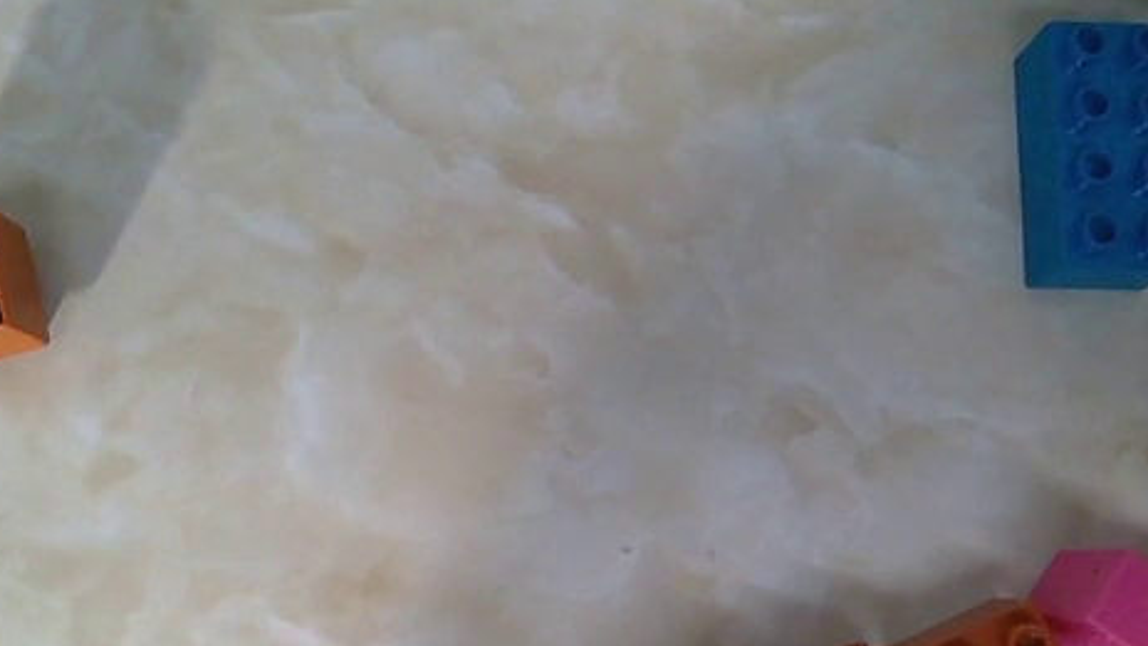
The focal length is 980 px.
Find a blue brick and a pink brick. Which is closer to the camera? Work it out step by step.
Blue brick: at (1094, 80), depth ≈ 23.9 cm
Pink brick: at (1131, 624), depth ≈ 21.2 cm
Depths: 21.2 < 23.9
Closer to the camera: pink brick
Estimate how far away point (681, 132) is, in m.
0.255
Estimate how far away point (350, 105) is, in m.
0.254
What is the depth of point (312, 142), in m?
0.253
